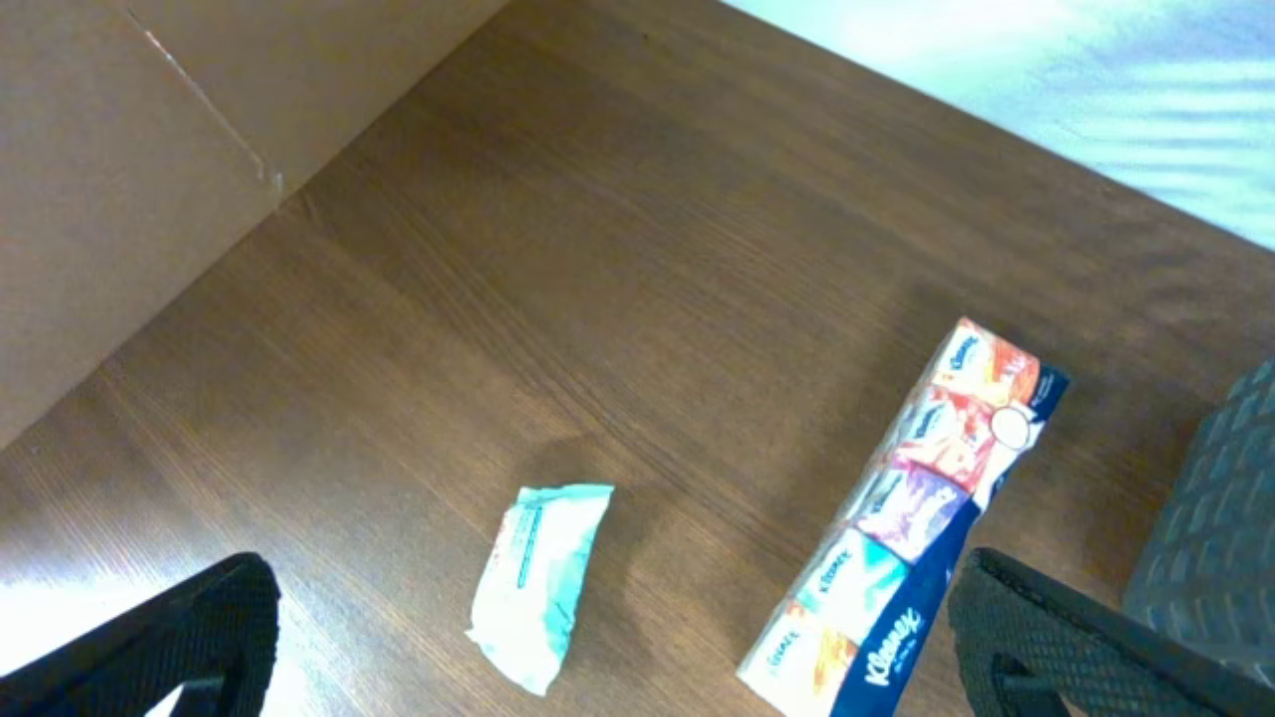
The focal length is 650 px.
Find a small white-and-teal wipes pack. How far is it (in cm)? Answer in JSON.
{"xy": [532, 576], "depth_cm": 38.8}
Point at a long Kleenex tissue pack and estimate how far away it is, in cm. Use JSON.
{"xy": [829, 660], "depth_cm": 34.7}
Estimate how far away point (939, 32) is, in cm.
52.6
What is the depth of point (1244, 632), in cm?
26.8
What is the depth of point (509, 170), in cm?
57.4
